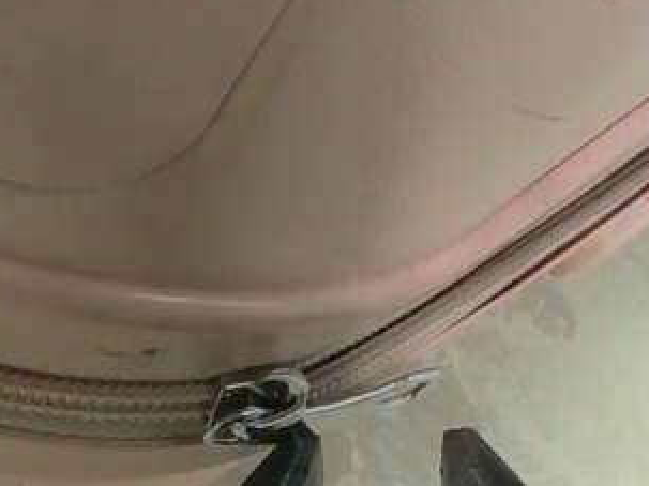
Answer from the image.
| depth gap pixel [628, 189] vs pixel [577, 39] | 108 mm. |
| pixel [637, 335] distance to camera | 351 mm. |
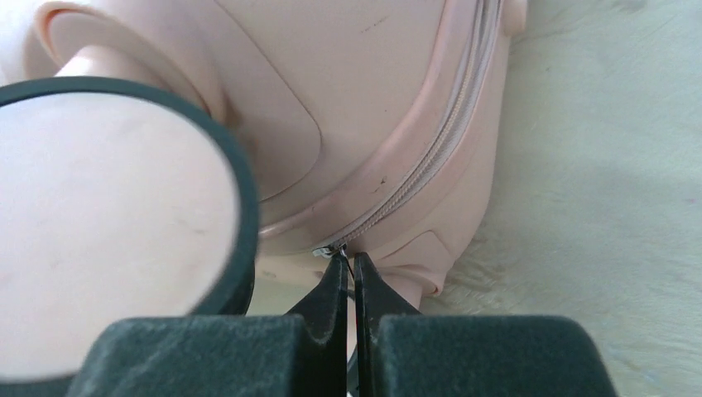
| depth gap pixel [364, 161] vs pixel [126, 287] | 55 mm. |
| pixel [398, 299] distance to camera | 92 mm. |
